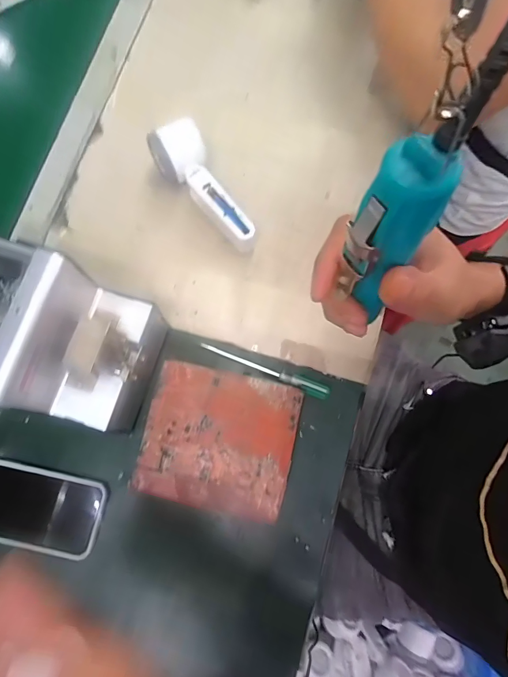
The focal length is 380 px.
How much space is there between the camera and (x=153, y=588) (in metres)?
0.386

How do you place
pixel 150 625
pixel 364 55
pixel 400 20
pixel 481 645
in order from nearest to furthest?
pixel 150 625 < pixel 481 645 < pixel 400 20 < pixel 364 55

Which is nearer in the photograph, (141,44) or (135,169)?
(135,169)

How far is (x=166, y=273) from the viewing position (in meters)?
0.445

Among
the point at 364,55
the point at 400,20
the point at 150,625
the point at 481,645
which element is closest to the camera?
the point at 150,625

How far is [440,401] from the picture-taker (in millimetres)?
497

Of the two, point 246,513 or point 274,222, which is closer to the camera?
point 246,513

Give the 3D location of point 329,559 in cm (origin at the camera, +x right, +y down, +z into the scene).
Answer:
(10.1, 29.8, 49.3)

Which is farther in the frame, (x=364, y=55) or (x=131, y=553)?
(x=364, y=55)

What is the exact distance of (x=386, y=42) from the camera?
0.458 meters

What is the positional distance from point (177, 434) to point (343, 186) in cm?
35.1

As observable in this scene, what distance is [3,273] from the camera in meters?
0.347

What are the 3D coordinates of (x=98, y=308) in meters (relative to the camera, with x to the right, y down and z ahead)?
(-0.141, -0.026, 0.346)

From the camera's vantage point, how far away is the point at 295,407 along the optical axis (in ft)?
1.219

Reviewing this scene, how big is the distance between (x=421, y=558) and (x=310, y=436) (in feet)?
0.762

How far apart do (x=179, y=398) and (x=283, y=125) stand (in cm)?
37.8

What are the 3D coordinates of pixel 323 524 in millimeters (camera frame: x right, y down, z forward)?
(71, 191, 377)

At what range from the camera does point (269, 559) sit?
37.6 cm

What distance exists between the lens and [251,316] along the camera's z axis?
0.434 m

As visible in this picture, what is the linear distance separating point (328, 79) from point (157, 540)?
0.628 m

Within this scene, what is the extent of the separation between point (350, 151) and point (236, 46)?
0.216m

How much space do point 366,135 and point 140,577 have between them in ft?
1.927

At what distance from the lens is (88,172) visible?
1.541 ft
